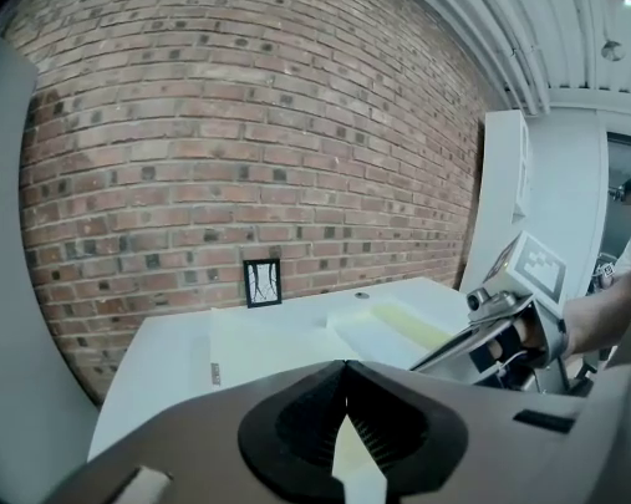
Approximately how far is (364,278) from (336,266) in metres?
0.162

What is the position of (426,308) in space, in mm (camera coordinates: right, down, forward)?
(413, 208, 609)

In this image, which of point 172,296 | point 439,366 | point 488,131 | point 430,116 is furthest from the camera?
point 488,131

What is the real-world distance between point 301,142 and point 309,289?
0.508 m

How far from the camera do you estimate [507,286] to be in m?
0.110

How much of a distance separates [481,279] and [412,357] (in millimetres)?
1152

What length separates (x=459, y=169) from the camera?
95.5cm

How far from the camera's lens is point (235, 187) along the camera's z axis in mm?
524

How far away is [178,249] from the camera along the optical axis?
1.615 ft

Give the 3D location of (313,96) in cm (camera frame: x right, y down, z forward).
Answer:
(-2.3, -51.5, 53.8)

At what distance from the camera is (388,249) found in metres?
0.831

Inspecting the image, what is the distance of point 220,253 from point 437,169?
1084mm

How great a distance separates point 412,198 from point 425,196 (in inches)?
4.12

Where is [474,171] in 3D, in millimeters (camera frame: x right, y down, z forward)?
(1130, -627, 1042)

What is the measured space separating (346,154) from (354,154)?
0.033m

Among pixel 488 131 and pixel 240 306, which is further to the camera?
pixel 488 131

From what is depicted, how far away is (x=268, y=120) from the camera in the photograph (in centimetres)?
51.0

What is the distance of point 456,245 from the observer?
111.8 cm

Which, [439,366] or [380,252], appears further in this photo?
[380,252]

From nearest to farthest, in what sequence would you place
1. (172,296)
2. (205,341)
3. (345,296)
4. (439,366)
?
(439,366) < (205,341) < (172,296) < (345,296)

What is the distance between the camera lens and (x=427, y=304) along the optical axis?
63.8cm

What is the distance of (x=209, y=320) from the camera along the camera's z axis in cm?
50.6

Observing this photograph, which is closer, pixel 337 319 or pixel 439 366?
pixel 439 366
